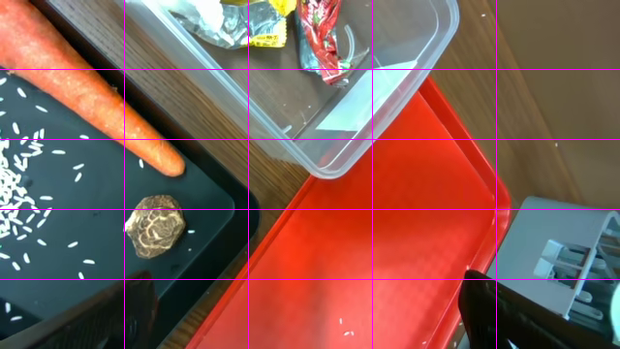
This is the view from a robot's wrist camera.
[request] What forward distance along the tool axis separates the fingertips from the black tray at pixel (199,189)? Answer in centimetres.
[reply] Around 15.6 centimetres.
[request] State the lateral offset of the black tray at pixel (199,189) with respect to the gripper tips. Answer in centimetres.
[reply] Left: 9.1 centimetres.
